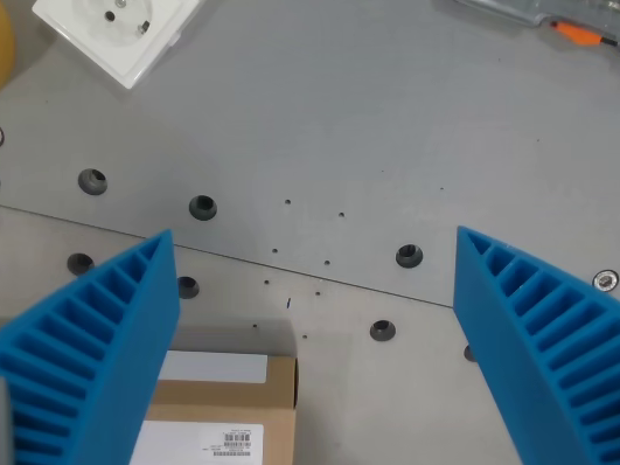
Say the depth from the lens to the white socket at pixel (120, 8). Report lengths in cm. 37.6 centimetres
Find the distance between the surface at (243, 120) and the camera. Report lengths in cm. 43.4 centimetres
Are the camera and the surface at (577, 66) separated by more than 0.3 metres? Yes
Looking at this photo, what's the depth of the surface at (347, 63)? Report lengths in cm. 42.0 centimetres
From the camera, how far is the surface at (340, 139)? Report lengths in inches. 17.3 inches
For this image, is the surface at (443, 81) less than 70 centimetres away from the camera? Yes
